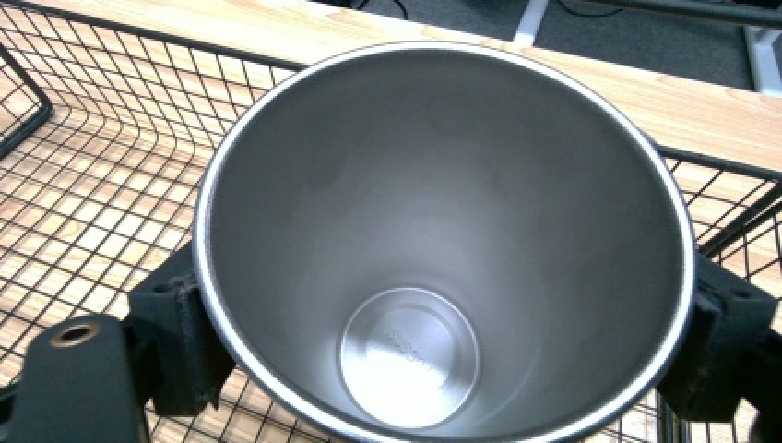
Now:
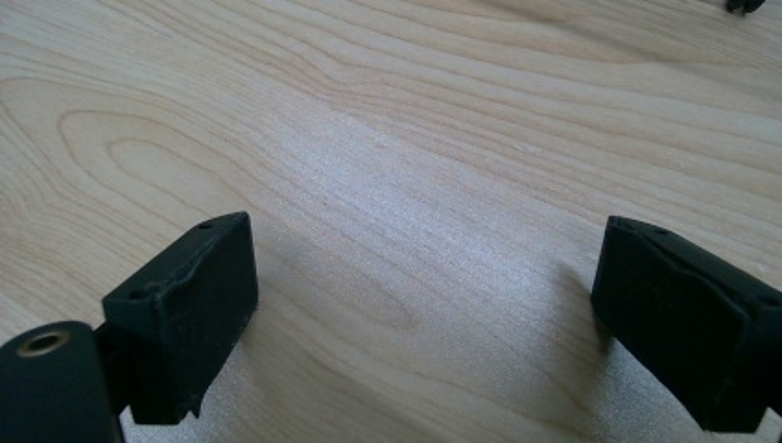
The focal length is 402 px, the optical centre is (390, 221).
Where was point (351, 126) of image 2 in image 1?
out of view
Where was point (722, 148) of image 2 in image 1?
out of view
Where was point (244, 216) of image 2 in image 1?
out of view
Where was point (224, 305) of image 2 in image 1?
on the gripper
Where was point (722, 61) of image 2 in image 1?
out of view
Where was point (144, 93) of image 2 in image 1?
out of view
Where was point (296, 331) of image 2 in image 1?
out of view
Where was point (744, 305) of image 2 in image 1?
on the gripper
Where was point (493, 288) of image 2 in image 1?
out of view
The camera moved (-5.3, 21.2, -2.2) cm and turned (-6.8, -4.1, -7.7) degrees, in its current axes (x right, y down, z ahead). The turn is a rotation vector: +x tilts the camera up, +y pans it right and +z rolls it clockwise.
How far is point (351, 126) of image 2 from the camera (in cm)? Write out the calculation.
Match in image 1: out of view, so can't triangulate
Estimated depth ~ 12.4 cm
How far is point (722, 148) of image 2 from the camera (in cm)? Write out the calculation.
Match in image 1: out of view, so can't triangulate
Estimated depth ~ 12.1 cm
